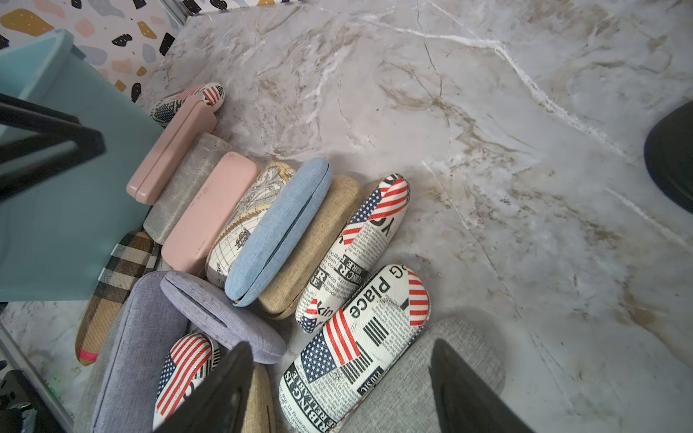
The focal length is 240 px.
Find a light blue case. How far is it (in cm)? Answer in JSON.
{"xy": [287, 218], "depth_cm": 23.0}
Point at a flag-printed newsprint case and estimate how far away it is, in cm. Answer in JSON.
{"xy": [357, 346], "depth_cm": 20.3}
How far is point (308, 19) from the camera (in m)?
0.439
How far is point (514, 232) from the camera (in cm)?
22.5
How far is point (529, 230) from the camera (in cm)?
22.1
